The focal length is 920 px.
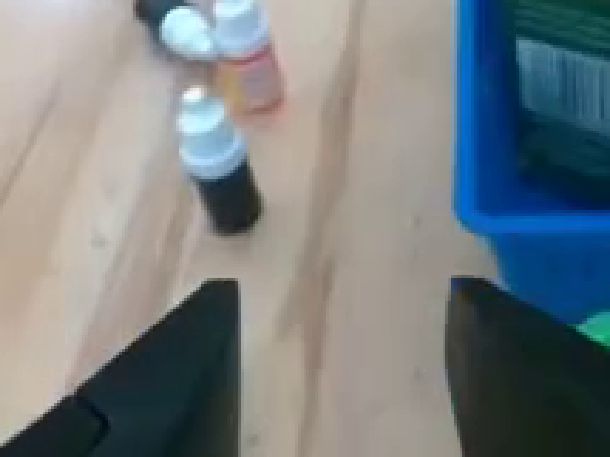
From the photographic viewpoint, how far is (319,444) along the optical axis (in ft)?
0.750

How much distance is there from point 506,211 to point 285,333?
2.66 inches

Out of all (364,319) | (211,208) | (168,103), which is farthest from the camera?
(168,103)

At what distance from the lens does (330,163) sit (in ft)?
0.969

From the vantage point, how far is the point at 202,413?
3.01 inches

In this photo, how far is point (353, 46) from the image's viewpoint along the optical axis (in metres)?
0.335

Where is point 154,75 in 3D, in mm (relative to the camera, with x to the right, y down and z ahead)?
(-58, -59, 347)

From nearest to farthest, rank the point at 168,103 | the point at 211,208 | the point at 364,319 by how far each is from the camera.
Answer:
the point at 364,319, the point at 211,208, the point at 168,103

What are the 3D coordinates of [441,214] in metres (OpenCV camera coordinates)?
(0.039, -0.005, 0.272)

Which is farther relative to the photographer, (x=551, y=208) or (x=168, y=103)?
(x=168, y=103)

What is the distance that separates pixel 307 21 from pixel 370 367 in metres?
0.161

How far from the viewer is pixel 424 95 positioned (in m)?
0.310

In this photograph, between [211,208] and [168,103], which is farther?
[168,103]

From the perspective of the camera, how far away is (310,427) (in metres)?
0.232

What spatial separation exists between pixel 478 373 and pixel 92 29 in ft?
1.040

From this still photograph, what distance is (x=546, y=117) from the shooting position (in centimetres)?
24.0

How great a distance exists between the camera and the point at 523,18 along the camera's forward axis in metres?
0.223

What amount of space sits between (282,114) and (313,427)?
0.404 feet

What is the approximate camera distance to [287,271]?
0.879 feet

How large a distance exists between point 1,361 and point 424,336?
121 millimetres

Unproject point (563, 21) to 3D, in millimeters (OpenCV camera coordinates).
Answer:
(60, -48, 214)

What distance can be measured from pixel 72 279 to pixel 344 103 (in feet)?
0.356
